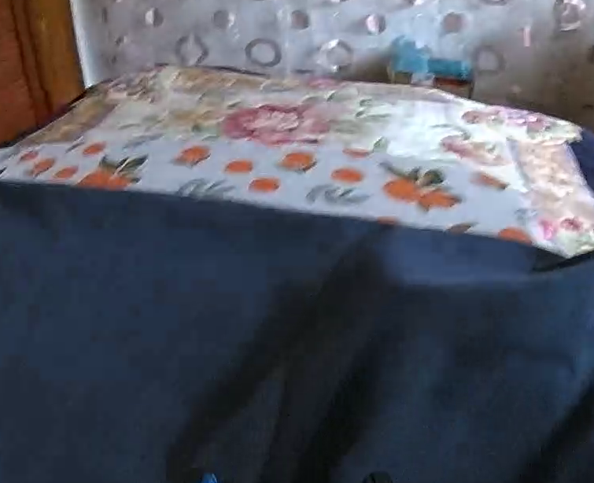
Along the camera's viewing axis, point column 59, row 64 is 190.8 cm out.
The estimated depth of point column 426, row 398 from the camera is 13.0 cm.
Weighing point column 383, row 357 against point column 485, row 128 for camera distance, the nearer is point column 383, row 357.
Point column 210, row 344 and point column 35, row 452 sit about 6.9 cm from each other.
